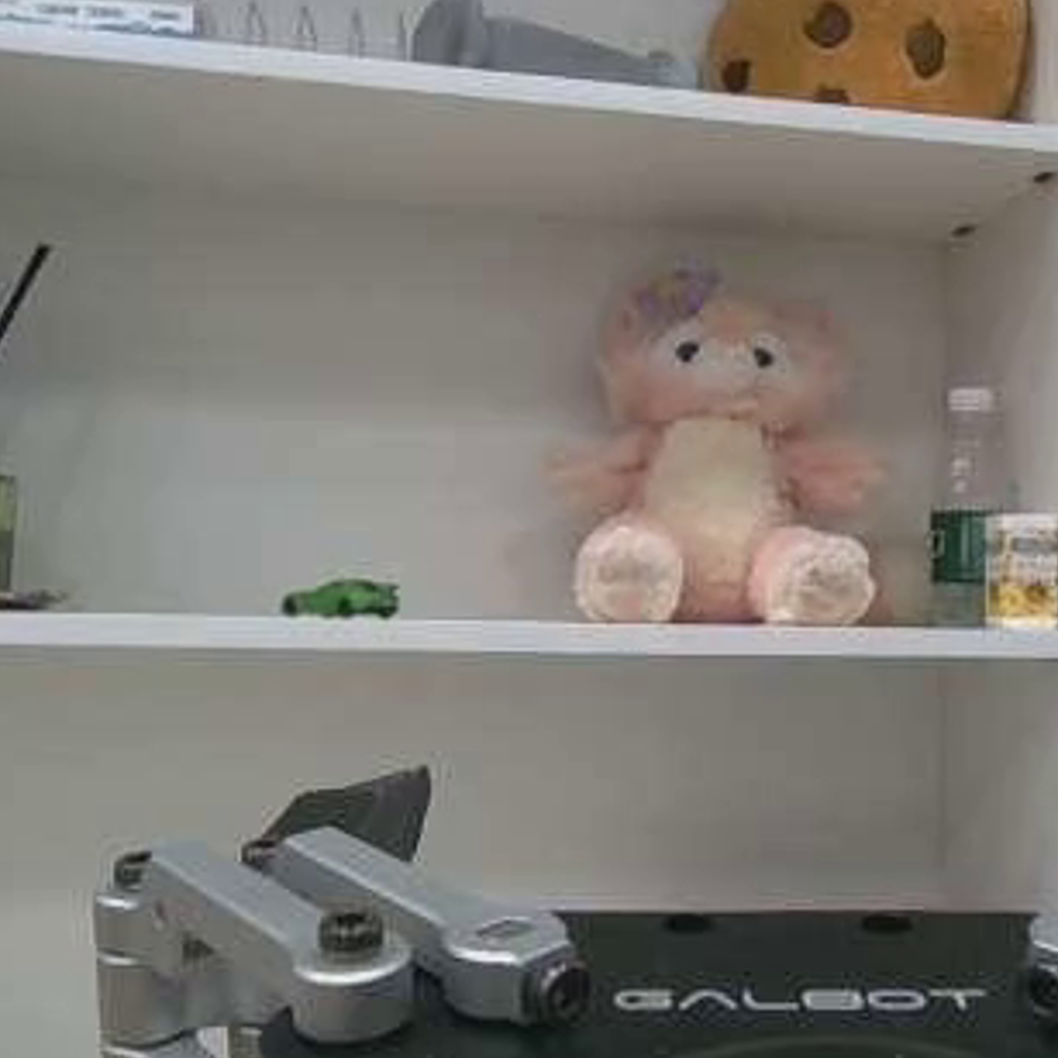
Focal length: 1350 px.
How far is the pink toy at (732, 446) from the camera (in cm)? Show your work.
Physical span ≈ 18.5 cm
Opposite edges: (608, 445), (863, 449)
Span in the image = √((863 − 608)² + (449 − 445)²) = 255 px
Distance from the camera = focal length × physical span ÷ span in the image = 1350 × 18.5 ÷ 255 = 97.9 cm
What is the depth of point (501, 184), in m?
0.997
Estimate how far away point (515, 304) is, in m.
1.064
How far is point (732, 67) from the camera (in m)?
1.057
